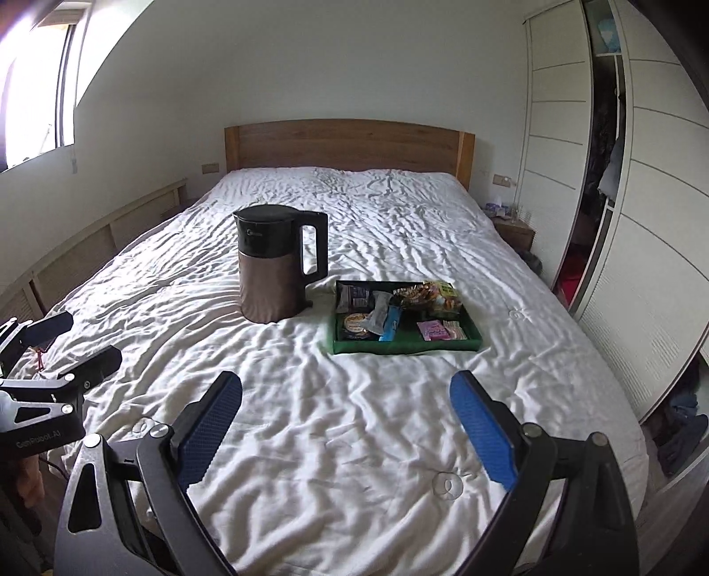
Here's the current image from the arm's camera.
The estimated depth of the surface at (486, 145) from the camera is 1.6 m.
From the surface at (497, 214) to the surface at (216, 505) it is 2.2 m.
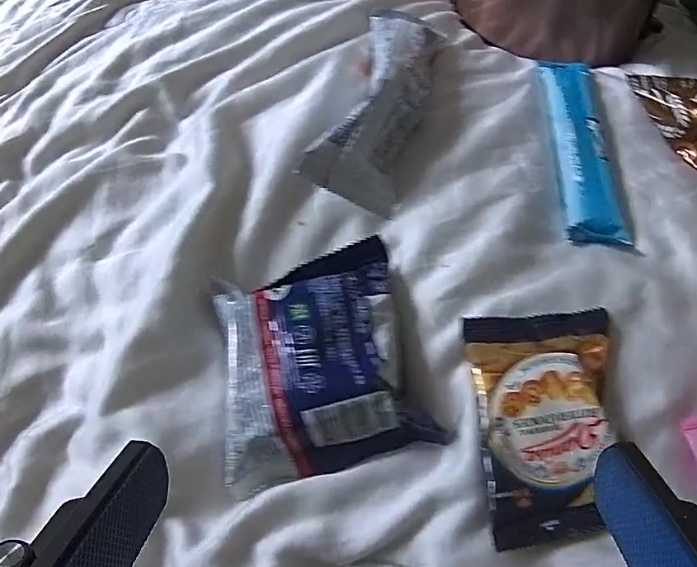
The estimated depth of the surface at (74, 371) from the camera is 0.2 m.
